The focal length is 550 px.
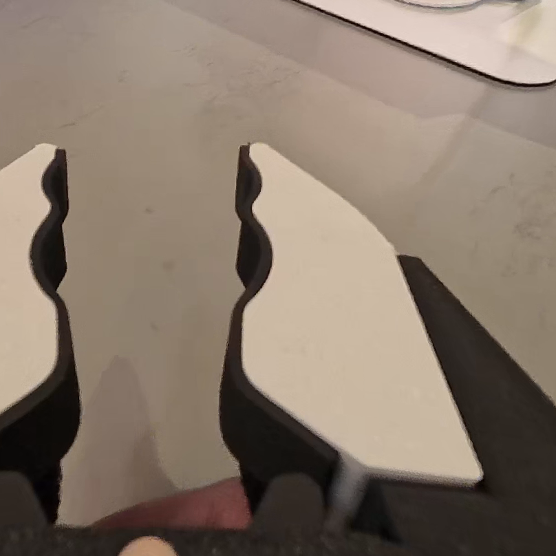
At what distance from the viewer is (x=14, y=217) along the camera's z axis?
3.60 inches

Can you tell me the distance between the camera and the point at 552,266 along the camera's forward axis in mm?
267

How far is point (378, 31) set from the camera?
14.40 inches

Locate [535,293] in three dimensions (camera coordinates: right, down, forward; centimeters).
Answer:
(9.7, 0.2, 25.6)

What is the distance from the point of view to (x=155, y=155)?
270 millimetres

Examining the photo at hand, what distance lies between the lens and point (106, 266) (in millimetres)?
226

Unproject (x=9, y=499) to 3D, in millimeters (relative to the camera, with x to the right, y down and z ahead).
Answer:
(-29, 23, 57)

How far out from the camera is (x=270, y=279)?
0.090 m

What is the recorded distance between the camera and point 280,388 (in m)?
0.075

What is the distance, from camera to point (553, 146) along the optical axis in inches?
12.58

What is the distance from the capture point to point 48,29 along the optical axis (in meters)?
0.325
